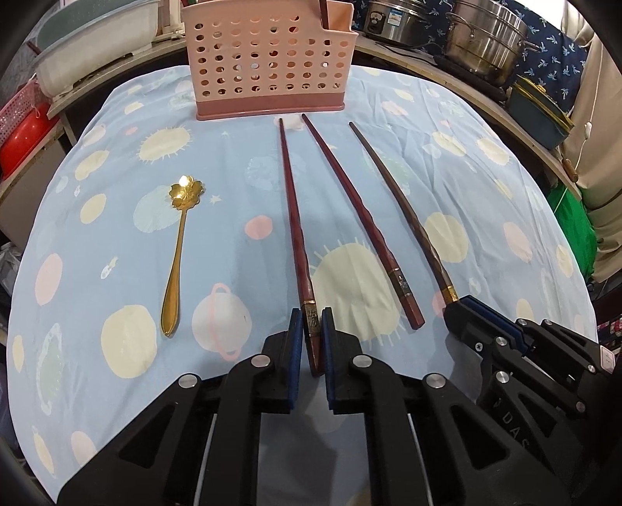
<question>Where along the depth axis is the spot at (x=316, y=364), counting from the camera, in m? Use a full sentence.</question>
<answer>Seen from the camera, the spot at (x=316, y=364) lies at a depth of 0.113 metres.</answer>
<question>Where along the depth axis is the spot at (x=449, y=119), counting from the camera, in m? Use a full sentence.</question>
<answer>Seen from the camera, the spot at (x=449, y=119) lies at a depth of 0.298 metres.</answer>
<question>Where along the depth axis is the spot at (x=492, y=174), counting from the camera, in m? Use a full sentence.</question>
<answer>Seen from the camera, the spot at (x=492, y=174) lies at a depth of 0.234 metres.</answer>
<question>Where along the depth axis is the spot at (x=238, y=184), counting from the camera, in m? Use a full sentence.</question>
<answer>Seen from the camera, the spot at (x=238, y=184) lies at a depth of 0.176 metres.</answer>
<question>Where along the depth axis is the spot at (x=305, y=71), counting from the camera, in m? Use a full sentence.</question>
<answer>Seen from the camera, the spot at (x=305, y=71) lies at a depth of 0.207 metres.</answer>
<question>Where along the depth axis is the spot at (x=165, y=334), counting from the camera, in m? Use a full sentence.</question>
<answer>Seen from the camera, the spot at (x=165, y=334) lies at a depth of 0.110 metres.</answer>
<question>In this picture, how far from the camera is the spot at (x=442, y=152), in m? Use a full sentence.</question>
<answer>Looking through the camera, the spot at (x=442, y=152) is about 0.234 metres away.</answer>
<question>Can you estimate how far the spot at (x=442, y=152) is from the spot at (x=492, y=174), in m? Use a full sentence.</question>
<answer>The distance separating the spot at (x=492, y=174) and the spot at (x=442, y=152) is roughly 0.084 metres.</answer>
